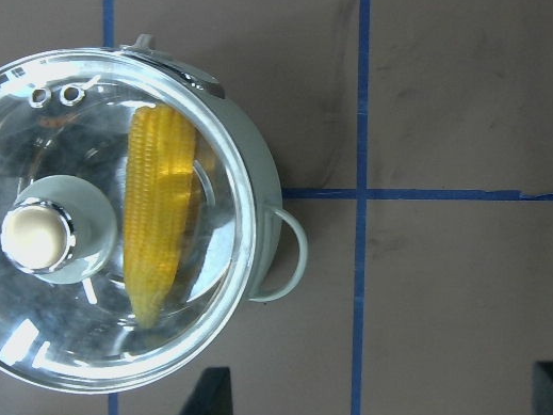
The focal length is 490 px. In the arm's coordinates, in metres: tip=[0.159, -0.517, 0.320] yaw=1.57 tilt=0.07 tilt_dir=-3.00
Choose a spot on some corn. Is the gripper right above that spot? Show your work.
Corn: at (162, 138)
Where the gripper would land: (358, 245)
Error right in the image ≈ -0.143 m
Error up in the image ≈ 0.096 m
Image right, in the arm's axes = (cos(yaw), sin(yaw)) = (cos(1.57), sin(1.57)) = (0.001, 1.000)
Image up, in the arm's axes = (-sin(yaw), cos(yaw)) = (-1.000, 0.001)
Move = error right × image right + error up × image up = -0.143 × (0.001, 1.000) + 0.096 × (-1.000, 0.001) = (-0.096, -0.143) m
Goal = tip + move = (0.159, -0.517) + (-0.096, -0.143) = (0.063, -0.660) m
Length of the move = √((-0.096)² + (-0.143)²) = 0.172 m
Lined up (within 0.02 m)? 0.172 ≥ 0.02, so no
